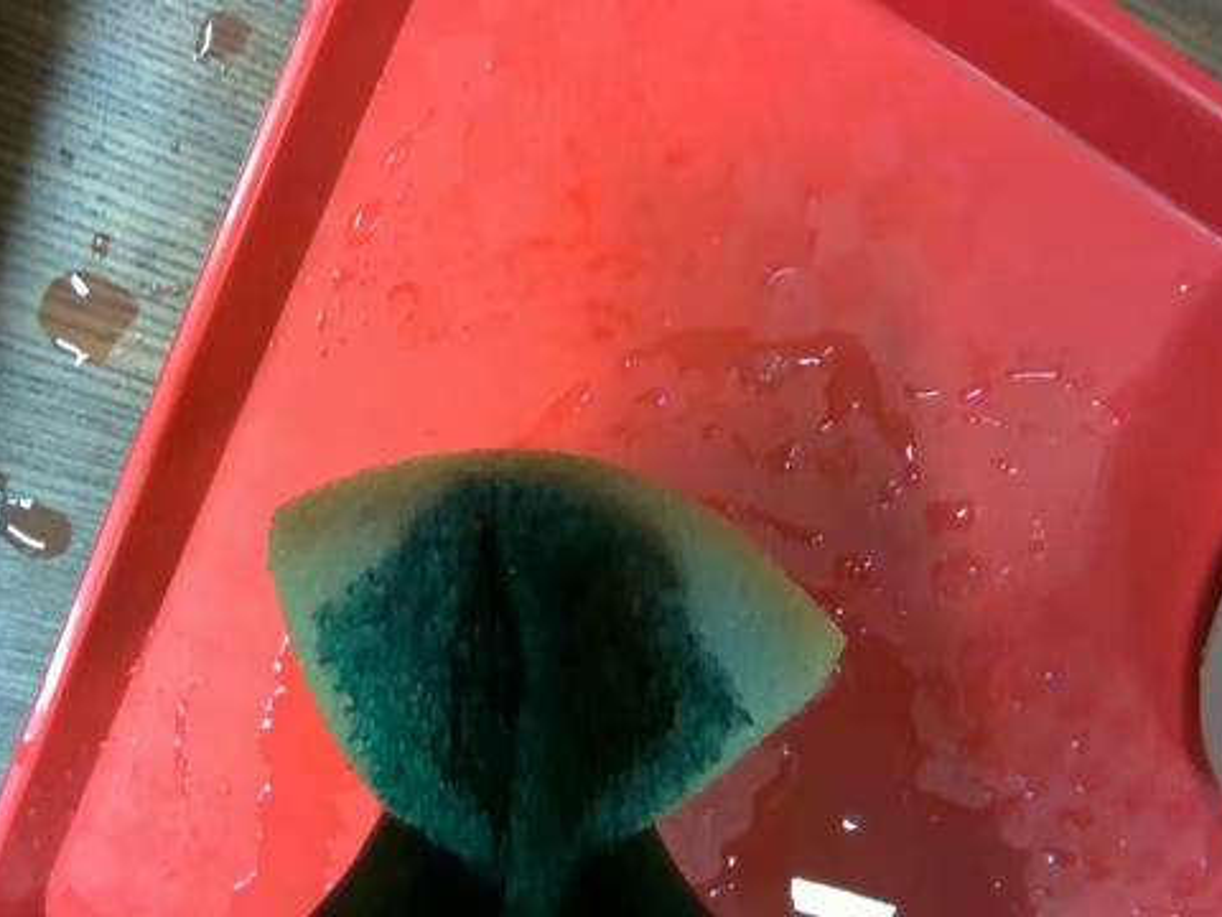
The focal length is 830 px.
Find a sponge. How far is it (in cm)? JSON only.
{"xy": [561, 645], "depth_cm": 7.2}
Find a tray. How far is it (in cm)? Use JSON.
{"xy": [861, 258], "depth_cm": 17.3}
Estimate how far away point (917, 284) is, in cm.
17.6
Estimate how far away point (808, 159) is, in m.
0.17
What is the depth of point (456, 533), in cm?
7.5
